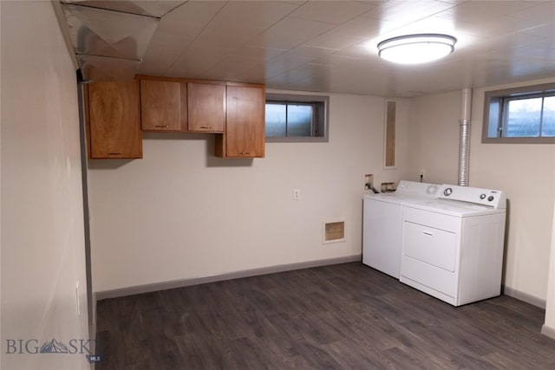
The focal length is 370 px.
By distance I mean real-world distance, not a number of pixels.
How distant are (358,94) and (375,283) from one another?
232cm

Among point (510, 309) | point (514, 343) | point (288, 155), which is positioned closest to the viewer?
point (514, 343)

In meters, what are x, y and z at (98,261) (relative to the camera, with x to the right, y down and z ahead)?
(-1.77, 0.76, 3.65)

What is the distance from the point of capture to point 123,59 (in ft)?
5.67

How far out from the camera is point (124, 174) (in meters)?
3.67

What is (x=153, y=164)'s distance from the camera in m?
3.79

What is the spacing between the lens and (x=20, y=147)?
61cm

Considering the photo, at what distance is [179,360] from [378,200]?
2.90 meters

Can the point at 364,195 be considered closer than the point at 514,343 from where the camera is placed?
No

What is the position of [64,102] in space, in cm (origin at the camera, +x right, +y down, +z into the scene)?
(-86, -33, 149)

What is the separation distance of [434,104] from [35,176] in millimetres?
4761

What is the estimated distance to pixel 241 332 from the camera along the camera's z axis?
310cm

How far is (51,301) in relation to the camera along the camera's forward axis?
2.79 feet

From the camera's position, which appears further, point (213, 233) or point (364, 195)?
point (364, 195)

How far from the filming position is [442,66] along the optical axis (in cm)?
302

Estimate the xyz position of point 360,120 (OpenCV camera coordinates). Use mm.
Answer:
(1084, -851, 4824)

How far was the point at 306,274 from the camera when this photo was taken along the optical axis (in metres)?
4.49

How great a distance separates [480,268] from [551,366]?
3.71 ft

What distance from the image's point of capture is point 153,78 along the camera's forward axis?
11.3ft

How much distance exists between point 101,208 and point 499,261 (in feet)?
13.3

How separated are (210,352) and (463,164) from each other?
335cm

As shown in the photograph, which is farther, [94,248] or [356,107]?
[356,107]

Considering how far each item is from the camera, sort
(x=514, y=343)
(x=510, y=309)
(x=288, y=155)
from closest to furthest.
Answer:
(x=514, y=343) → (x=510, y=309) → (x=288, y=155)
